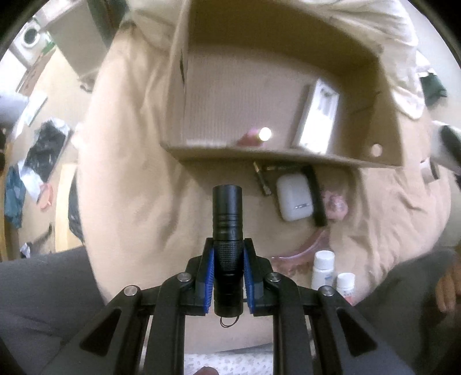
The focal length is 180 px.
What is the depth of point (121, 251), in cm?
17.2
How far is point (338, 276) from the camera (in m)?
0.20
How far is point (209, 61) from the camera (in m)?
0.19
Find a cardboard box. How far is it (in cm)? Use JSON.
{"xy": [247, 61], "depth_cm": 20.3}
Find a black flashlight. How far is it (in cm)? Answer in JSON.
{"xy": [228, 227], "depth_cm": 11.3}
